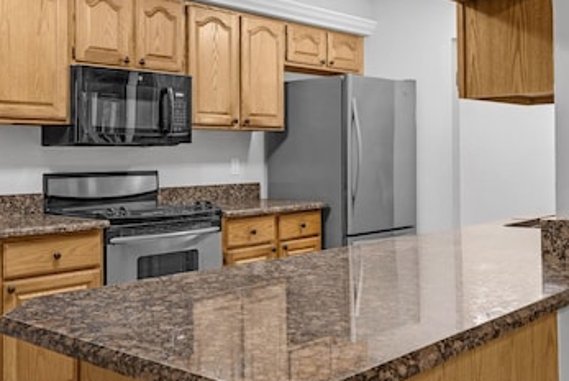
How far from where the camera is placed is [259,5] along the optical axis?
4419 mm

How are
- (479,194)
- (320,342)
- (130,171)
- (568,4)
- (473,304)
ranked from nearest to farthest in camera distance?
(320,342), (473,304), (568,4), (130,171), (479,194)

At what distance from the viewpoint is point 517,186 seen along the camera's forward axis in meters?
4.74

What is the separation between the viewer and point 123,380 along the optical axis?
4.00 ft

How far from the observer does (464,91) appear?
2.08 metres

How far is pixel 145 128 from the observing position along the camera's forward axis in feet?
12.3

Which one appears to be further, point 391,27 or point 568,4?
point 391,27

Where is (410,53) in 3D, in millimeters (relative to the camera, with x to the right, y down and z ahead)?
(950, -1033, 5203)

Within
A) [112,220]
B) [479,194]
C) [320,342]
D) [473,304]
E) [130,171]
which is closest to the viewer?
[320,342]

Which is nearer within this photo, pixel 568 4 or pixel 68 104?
pixel 568 4

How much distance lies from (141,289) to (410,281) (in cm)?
59

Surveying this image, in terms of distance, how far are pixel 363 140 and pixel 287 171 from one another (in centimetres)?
59

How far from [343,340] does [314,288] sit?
17.0 inches

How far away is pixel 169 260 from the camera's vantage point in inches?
142

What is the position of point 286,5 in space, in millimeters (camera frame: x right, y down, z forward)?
(10, -1231, 4576)

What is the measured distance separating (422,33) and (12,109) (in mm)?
3094

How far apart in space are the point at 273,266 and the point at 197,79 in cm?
252

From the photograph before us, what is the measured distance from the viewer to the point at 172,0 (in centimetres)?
392

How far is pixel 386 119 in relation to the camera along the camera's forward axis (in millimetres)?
4755

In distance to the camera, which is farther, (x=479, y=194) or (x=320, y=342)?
(x=479, y=194)

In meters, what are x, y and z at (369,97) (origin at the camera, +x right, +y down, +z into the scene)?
(0.57, -0.62, 4.62)

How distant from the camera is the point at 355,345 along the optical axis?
1029 millimetres

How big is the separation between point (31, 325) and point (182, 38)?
9.98 ft
